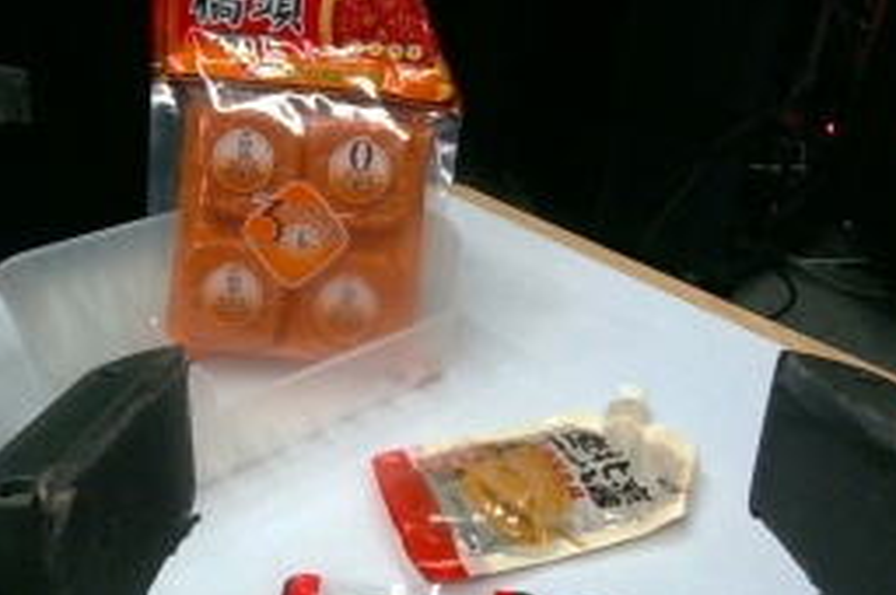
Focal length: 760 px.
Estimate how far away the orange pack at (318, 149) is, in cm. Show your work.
Physical span ≈ 17.7 cm
Edges: (155, 147), (453, 152)
Span in pixels = √((453 − 155)² + (152 − 147)²) = 298 px
Depth = focal length × physical span / span in pixels = 760 × 17.7 / 298 = 45.1 cm
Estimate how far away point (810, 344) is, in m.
0.526
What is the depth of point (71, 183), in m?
1.267
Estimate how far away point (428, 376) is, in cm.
46.7
